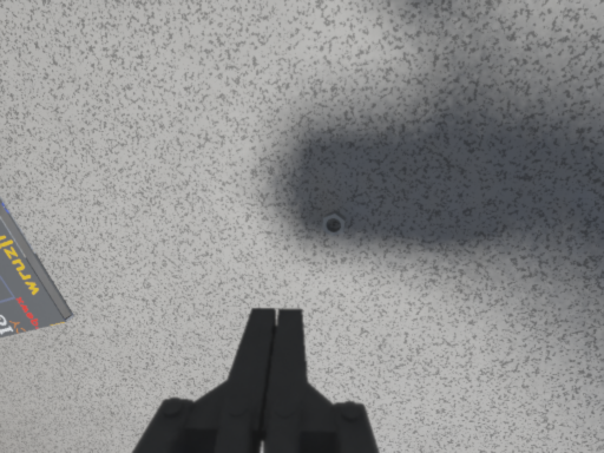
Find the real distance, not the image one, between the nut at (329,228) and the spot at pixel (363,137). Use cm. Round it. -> Estimated: 6 cm.
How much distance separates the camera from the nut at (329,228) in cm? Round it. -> Somewhere near 21 cm.
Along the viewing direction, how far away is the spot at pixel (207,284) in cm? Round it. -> Roughly 25 cm from the viewpoint.
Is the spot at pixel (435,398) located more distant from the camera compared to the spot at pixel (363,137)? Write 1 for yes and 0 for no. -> 1
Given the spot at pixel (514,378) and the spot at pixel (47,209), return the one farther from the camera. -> The spot at pixel (47,209) is the more distant one.
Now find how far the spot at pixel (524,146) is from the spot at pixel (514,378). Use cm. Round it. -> Somewhere around 15 cm.
